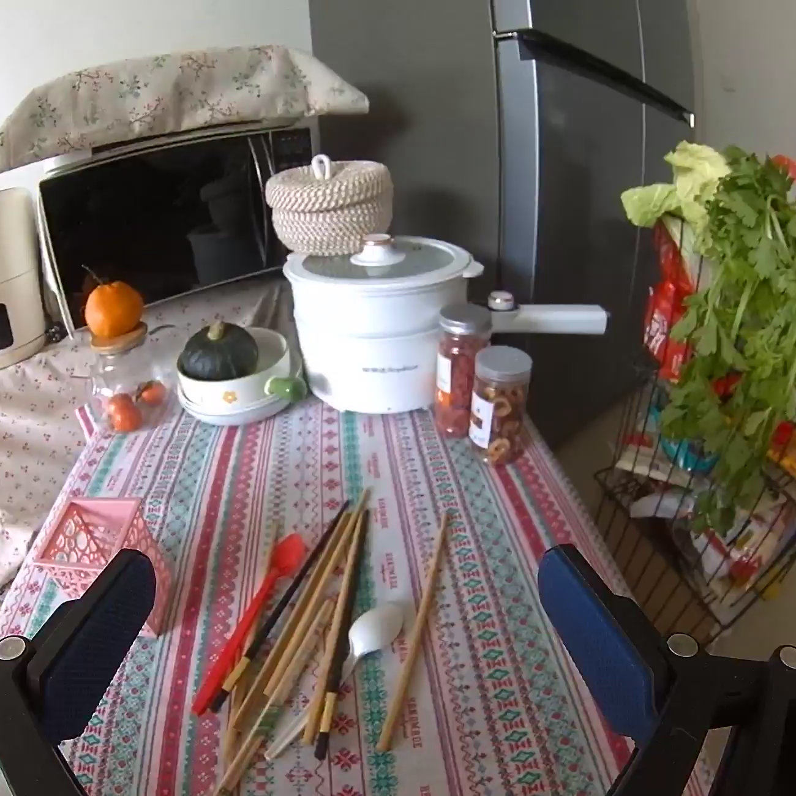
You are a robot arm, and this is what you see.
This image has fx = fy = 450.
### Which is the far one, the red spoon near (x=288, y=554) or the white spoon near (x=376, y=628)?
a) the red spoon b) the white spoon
a

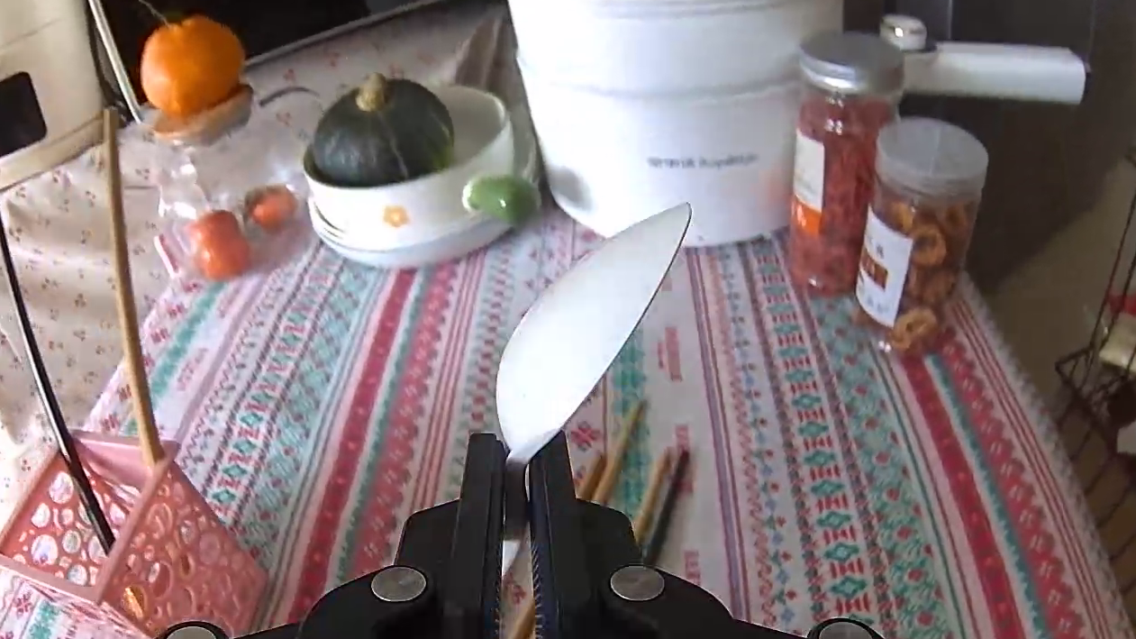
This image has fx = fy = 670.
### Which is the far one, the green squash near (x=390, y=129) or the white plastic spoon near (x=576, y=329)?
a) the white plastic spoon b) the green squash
b

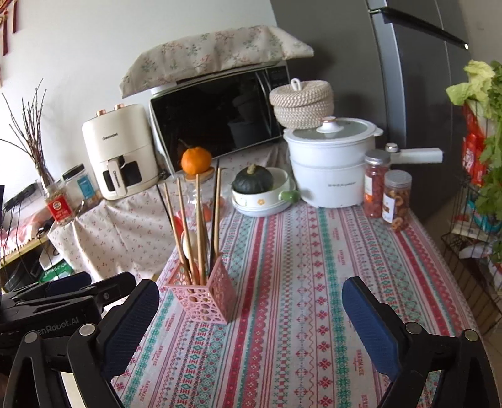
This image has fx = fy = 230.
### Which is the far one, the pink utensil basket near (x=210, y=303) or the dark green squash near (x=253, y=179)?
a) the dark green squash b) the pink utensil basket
a

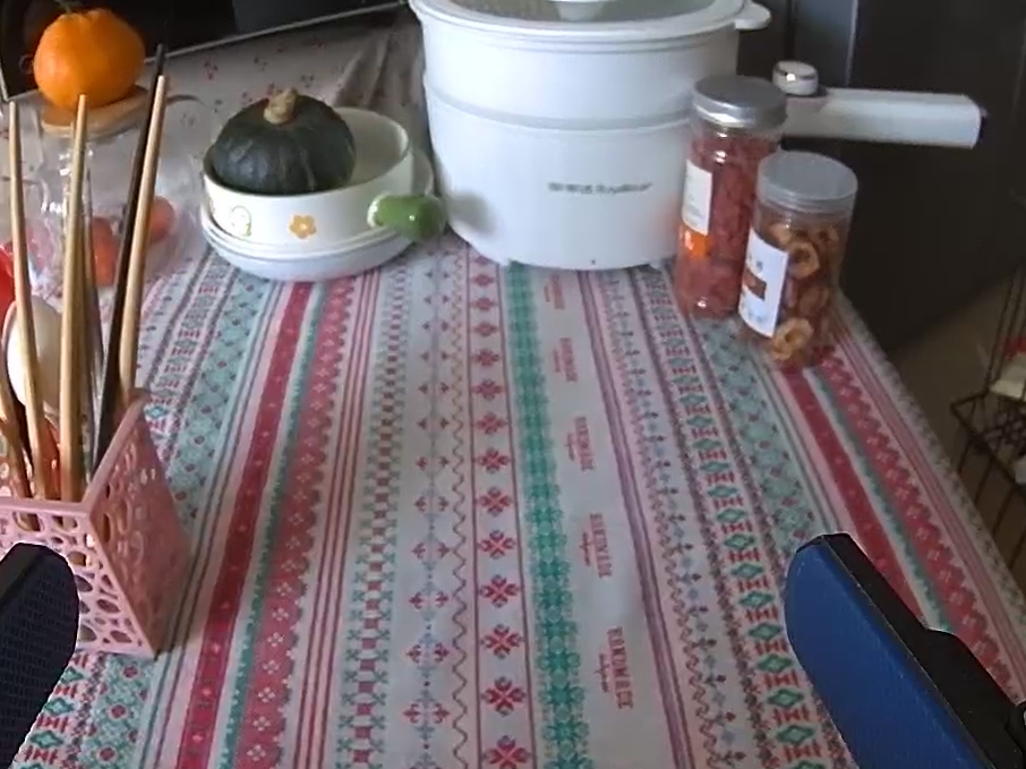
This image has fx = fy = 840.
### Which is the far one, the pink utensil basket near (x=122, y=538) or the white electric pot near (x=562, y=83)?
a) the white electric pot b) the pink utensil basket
a

